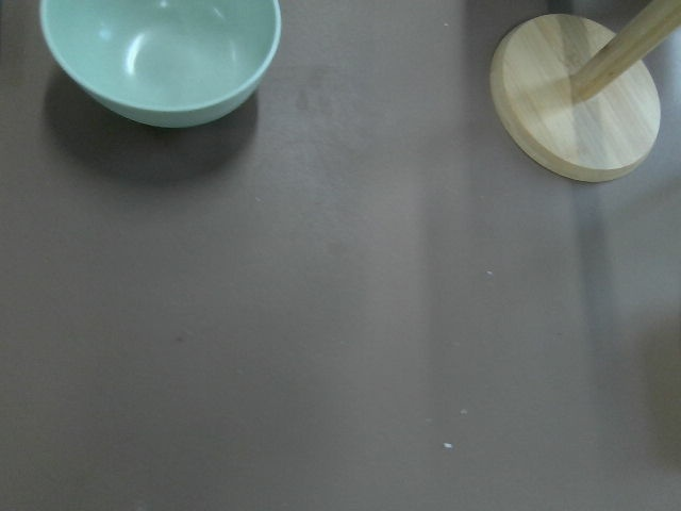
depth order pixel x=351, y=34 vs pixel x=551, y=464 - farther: pixel x=351, y=34
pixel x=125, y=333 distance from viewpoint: 288 millimetres
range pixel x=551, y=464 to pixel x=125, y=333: 276 millimetres
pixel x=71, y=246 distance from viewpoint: 296 millimetres
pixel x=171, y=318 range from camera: 295 millimetres
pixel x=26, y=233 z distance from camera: 293 millimetres
